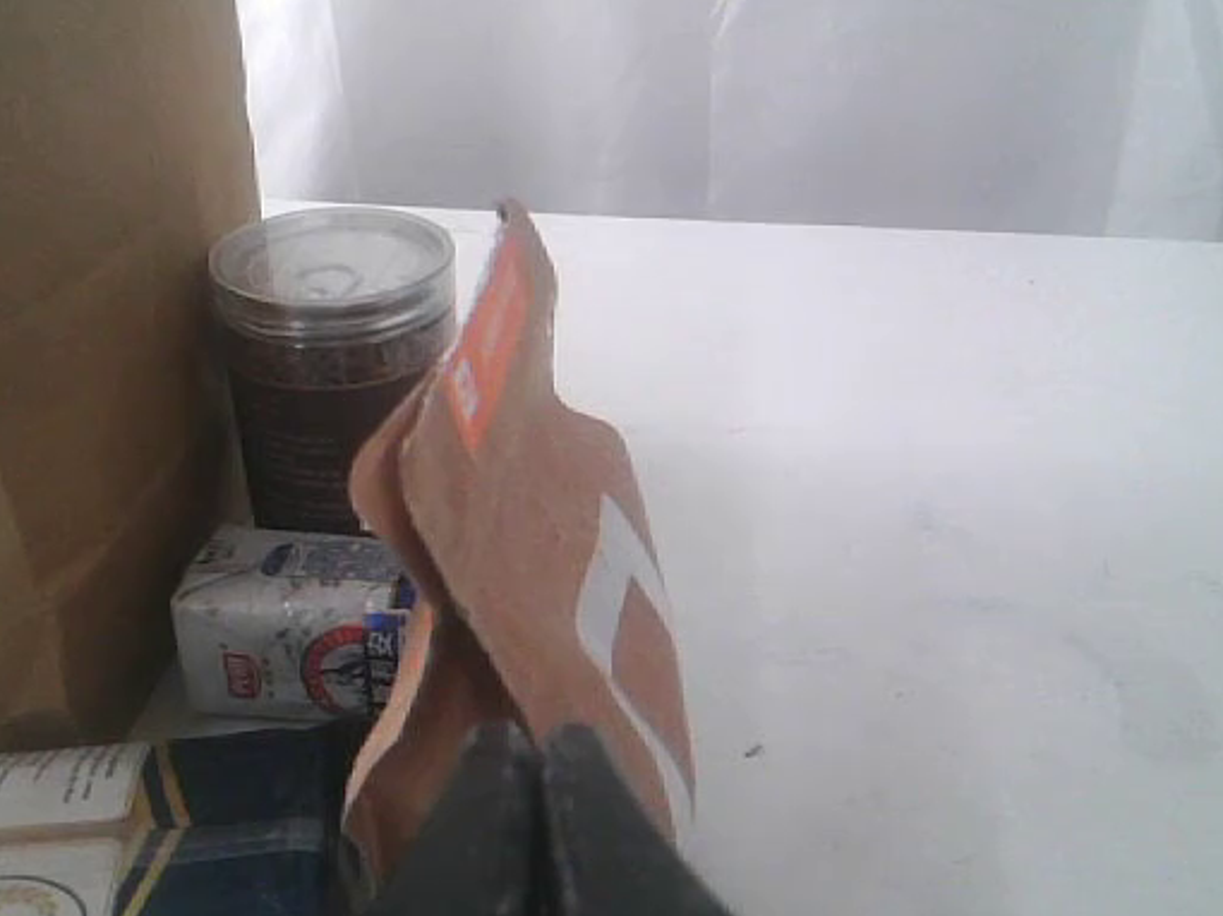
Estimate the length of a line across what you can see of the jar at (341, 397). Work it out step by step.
Actual span ≈ 11.0 cm
Edges: (327, 210), (351, 531)
Span in the image = √((351 - 327)² + (531 - 210)²) = 322 px
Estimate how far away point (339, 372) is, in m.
0.350
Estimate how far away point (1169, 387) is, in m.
0.562
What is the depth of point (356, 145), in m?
0.833
